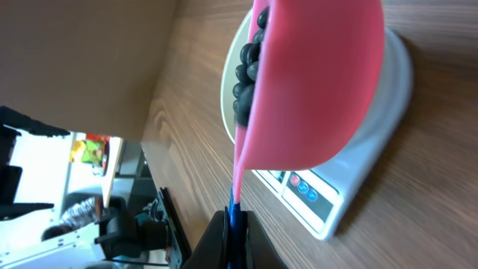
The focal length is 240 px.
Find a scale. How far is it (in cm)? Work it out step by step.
Position in the image: (316, 191)
Endpoints: (288, 208), (412, 75)
Span in pixels = sqrt((412 - 288)**2 + (208 - 75)**2) = 182 px
True span ~ 18.6 cm
Depth = focal length * true span / span in pixels = 240 * 18.6 / 182 = 24.5 cm
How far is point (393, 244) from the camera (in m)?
0.210
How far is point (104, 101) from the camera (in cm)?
87.9
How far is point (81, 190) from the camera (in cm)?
260.3
